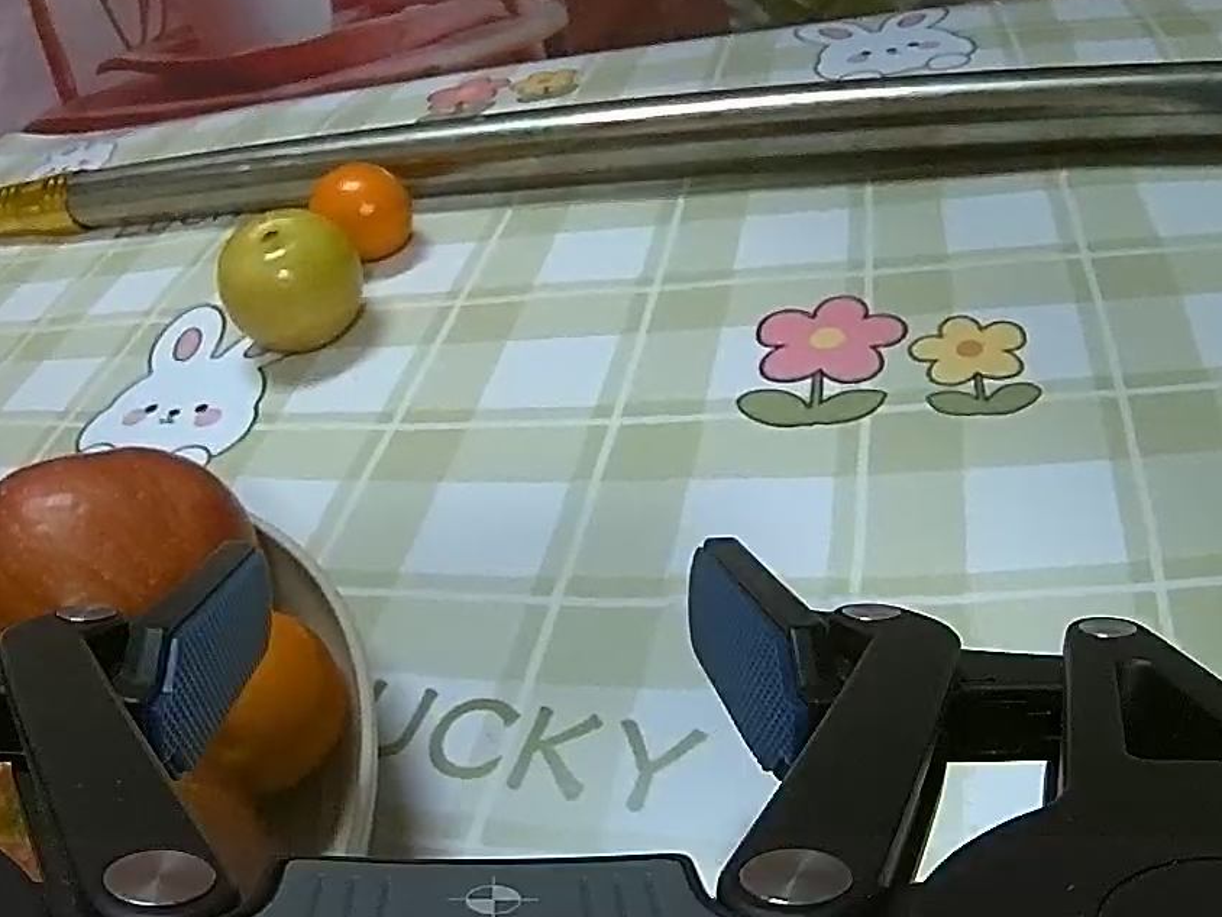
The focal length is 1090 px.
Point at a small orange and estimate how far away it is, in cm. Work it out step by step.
Position in the image: (365, 200)
Edges: (332, 171), (406, 244)
Apparent size = √((406 - 332)² + (244 - 171)²) = 104 px
Real size ≈ 3.9 cm
Distance = focal length × real size / apparent size = 1090 × 3.9 / 104 = 40.9 cm
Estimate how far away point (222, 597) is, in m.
0.115
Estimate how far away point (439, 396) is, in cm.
32.1
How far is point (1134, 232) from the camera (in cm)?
28.4
